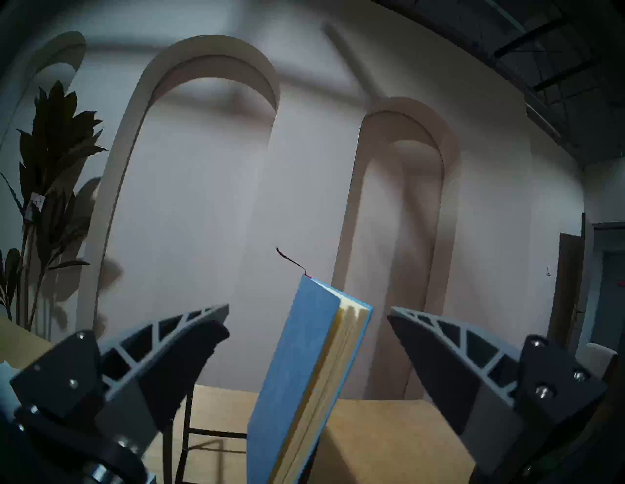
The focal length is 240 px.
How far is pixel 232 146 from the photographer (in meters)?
1.38

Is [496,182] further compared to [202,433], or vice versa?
[496,182]

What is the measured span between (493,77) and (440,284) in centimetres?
191.7

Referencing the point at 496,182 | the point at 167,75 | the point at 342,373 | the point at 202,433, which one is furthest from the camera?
the point at 496,182

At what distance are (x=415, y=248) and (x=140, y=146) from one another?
1.89m

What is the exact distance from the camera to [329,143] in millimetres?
1322

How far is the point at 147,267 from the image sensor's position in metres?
1.26

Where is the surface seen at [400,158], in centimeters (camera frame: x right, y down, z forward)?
(65.4, -59.5, 164.9)

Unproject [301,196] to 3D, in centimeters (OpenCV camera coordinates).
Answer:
(-4.1, -24.1, 127.4)

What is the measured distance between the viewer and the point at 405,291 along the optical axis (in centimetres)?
161.2

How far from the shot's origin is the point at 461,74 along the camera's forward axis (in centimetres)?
160.4

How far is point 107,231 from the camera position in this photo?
1.21m

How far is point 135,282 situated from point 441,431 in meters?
1.51

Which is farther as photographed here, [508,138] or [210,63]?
[508,138]

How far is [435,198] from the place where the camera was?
1.70m

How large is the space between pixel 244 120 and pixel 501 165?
191.6 cm

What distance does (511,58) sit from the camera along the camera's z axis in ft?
8.39

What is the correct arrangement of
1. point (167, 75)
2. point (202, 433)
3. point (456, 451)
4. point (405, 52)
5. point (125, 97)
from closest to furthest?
point (202, 433) → point (456, 451) → point (125, 97) → point (167, 75) → point (405, 52)

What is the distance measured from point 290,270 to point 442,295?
1.02m

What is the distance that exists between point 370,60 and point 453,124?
0.73 meters

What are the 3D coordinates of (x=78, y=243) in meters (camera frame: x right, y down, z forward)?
(-1.153, 0.007, 1.007)

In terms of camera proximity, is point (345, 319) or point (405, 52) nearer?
point (345, 319)

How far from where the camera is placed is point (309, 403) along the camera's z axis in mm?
139
